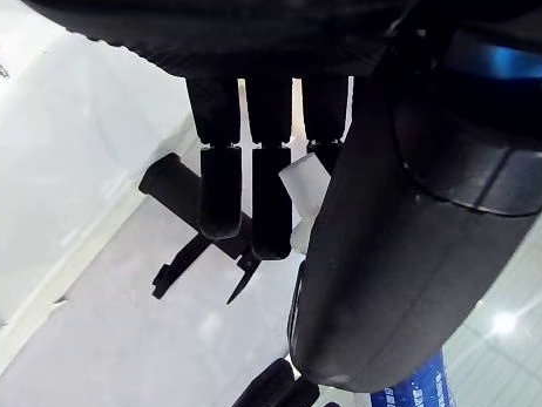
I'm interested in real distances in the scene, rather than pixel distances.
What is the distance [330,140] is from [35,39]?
323 millimetres

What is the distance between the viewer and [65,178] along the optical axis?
402 millimetres

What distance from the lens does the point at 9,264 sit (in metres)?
0.41

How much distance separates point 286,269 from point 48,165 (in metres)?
0.30

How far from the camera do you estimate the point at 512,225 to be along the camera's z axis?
4.3 cm

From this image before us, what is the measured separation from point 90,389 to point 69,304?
0.12 m

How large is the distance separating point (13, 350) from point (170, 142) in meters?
0.33

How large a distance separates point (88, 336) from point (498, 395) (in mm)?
675

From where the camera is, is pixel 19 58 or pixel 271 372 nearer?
pixel 271 372

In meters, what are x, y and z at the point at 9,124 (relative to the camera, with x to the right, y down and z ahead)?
(-0.240, -0.074, 0.371)

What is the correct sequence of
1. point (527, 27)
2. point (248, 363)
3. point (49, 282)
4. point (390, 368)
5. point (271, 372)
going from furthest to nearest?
point (248, 363), point (49, 282), point (271, 372), point (390, 368), point (527, 27)

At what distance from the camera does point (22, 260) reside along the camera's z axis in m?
0.41

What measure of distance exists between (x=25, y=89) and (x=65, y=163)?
75 mm

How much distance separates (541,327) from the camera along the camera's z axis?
587 millimetres

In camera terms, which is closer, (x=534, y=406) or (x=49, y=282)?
(x=49, y=282)

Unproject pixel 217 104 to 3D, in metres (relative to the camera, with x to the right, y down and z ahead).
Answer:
(-0.019, -0.035, 0.131)

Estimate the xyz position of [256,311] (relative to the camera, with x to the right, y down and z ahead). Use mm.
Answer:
(-18, 154, 521)

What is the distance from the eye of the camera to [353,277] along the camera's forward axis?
0.188 feet

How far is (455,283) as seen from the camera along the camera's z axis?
0.166 ft

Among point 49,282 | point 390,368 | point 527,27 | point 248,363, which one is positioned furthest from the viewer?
point 248,363

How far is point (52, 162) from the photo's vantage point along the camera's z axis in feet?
1.30

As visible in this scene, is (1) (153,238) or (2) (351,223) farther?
(1) (153,238)

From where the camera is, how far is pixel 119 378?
1.769 feet
